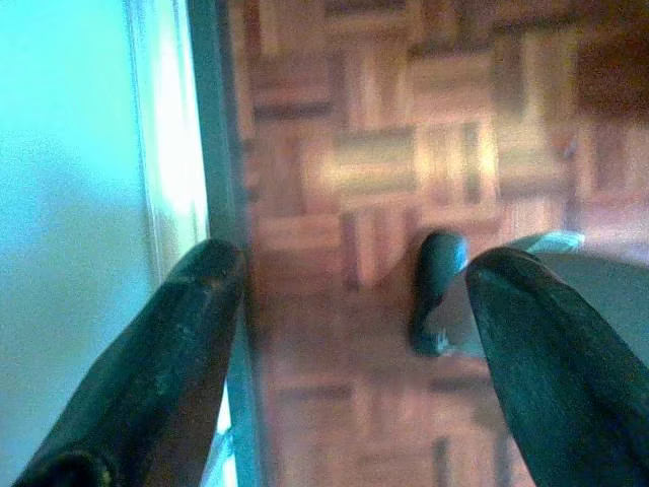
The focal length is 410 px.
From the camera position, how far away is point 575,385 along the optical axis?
6.3 cm

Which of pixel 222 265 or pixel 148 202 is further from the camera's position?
pixel 148 202

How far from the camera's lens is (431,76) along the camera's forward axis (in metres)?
0.629

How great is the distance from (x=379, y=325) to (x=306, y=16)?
499mm

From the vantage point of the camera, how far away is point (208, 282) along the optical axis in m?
0.075

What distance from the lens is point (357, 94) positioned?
635mm

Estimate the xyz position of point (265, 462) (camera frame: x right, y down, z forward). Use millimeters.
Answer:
(-97, 354, 657)

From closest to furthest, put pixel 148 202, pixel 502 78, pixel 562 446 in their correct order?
pixel 562 446 < pixel 148 202 < pixel 502 78

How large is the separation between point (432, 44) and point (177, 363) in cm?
68.2

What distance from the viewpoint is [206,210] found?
581 mm

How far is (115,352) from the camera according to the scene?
0.061 meters

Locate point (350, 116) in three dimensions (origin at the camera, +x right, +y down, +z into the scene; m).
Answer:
(0.040, -0.199, 0.637)

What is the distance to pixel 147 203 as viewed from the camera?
0.533 m

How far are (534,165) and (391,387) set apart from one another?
1.358 feet

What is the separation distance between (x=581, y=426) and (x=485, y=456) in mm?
684

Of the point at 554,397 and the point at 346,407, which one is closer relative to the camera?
the point at 554,397

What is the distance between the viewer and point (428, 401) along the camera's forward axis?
2.120 feet
